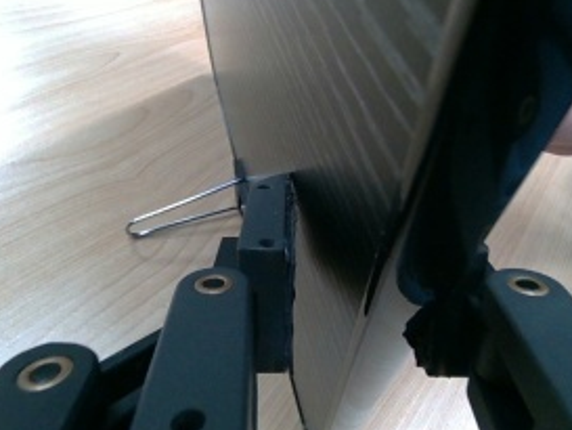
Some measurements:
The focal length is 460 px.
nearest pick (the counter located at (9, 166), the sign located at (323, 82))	The sign
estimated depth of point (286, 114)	5 inches
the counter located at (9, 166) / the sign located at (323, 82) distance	10 inches
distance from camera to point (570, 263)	14 inches
